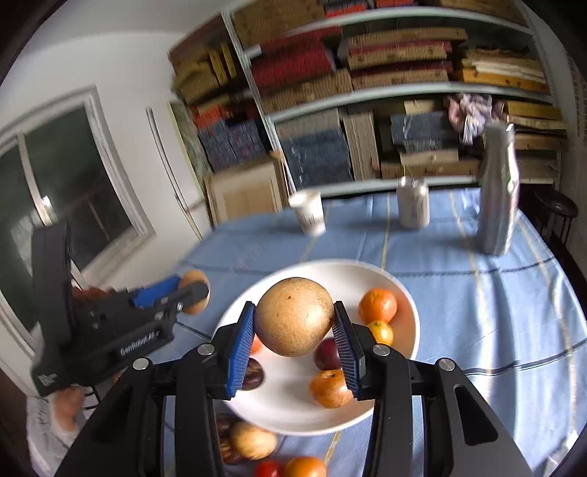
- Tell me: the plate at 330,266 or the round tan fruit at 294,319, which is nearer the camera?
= round tan fruit
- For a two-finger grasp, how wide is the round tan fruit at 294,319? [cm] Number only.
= 4.0
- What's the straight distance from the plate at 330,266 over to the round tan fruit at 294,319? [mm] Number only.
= 247
